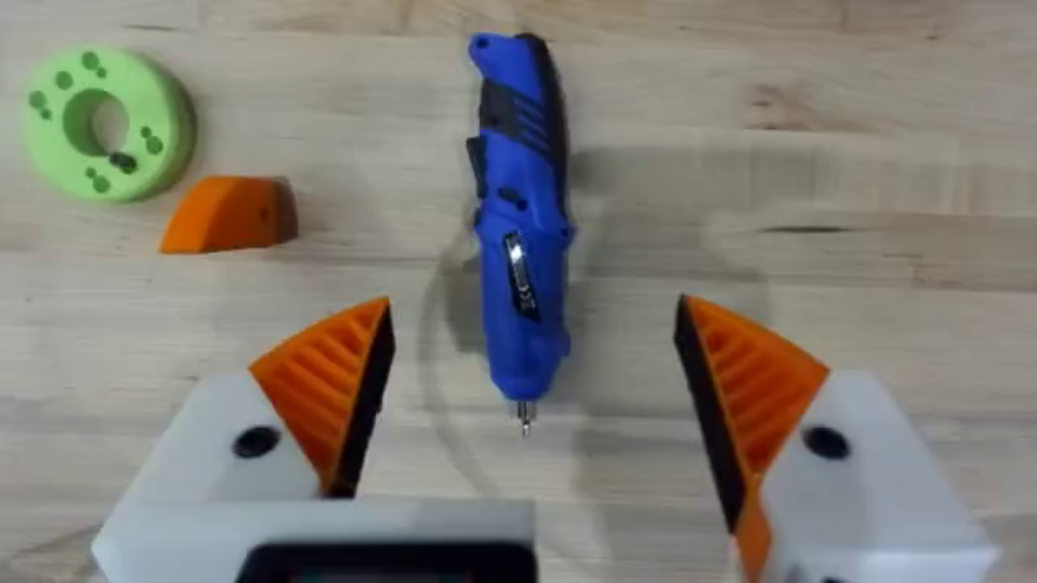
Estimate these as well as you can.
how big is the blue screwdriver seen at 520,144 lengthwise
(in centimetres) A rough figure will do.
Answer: approximately 20 centimeters
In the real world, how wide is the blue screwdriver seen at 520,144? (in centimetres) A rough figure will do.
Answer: approximately 5 centimeters
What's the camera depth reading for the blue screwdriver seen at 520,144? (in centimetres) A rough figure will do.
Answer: approximately 32 centimeters
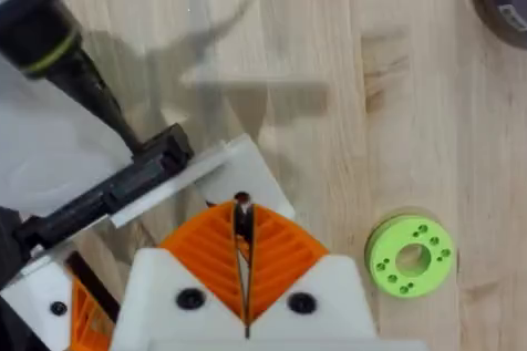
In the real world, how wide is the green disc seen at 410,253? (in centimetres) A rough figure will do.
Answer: approximately 9 centimeters
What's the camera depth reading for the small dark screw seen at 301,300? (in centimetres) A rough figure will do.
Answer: approximately 12 centimeters
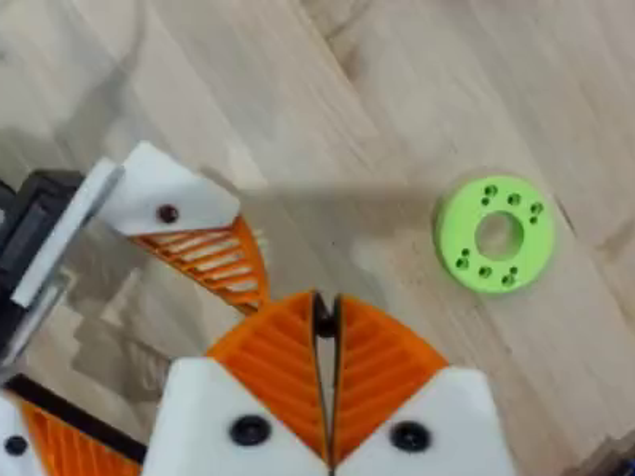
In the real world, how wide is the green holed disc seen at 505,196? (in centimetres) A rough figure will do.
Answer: approximately 9 centimeters
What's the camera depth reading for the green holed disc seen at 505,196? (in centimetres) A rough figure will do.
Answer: approximately 43 centimeters
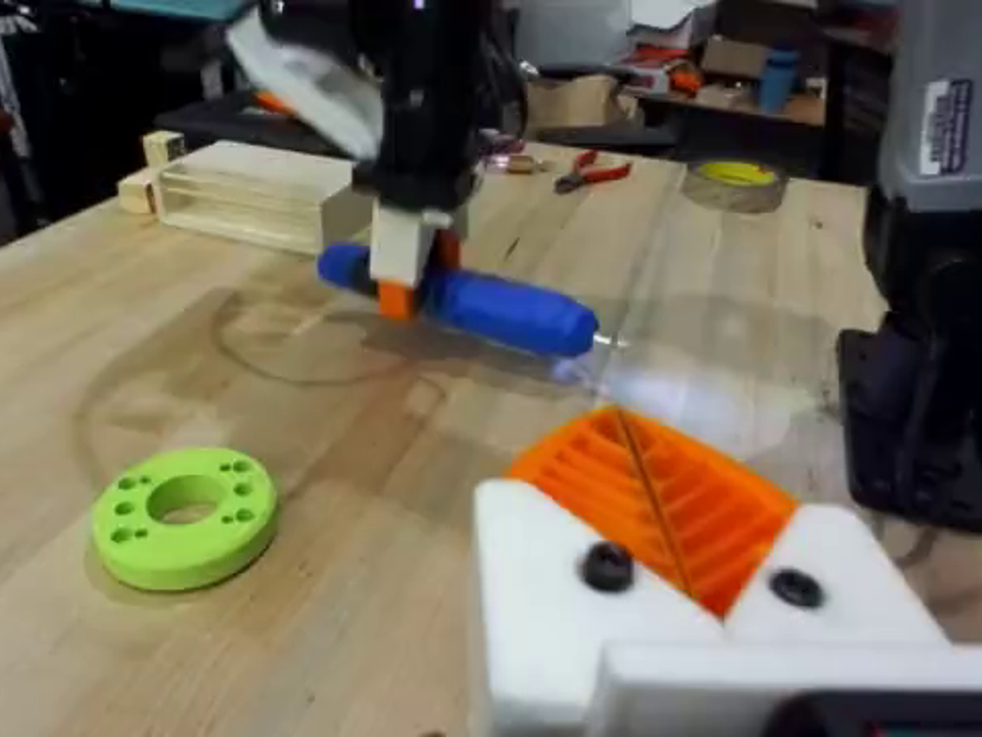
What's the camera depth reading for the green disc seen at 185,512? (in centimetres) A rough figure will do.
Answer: approximately 39 centimeters
